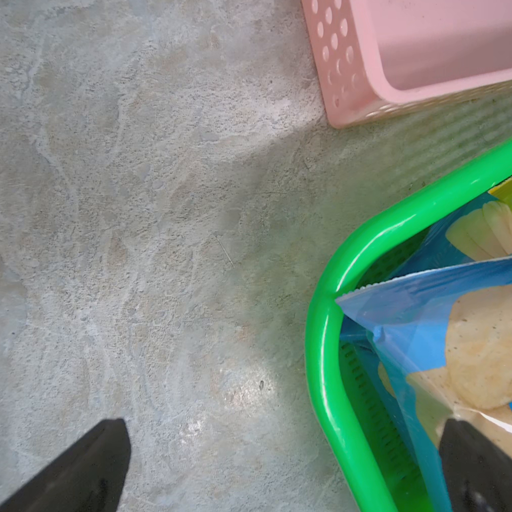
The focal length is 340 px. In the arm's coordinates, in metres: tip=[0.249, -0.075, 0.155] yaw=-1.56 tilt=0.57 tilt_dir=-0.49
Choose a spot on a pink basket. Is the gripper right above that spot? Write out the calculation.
Pink basket: pixel (452, 11)
Where the gripper would land: (225, 319)
Gap right in the picture: about 0.180 m
Gap up in the picture: about 0.225 m
Picture right, in the arm's axes = (cos(yaw), sin(yaw)) = (cos(-1.56), sin(-1.56)) = (0.011, -1.000)
Picture up, in the arm's axes = (-sin(yaw), cos(yaw)) = (1.000, 0.011)
Move = gap right * picture right + gap up * picture up = 0.180 * (0.011, -1.000) + 0.225 * (1.000, 0.011) = (0.227, -0.178) m
Goal = tip + move = (0.249, -0.075) + (0.227, -0.178) = (0.476, -0.253) m
Length of the move = sqrt(0.227^2 + (-0.178)^2) = 0.288 m
Lined up (within 0.02 m)? 0.288 >= 0.02, so no
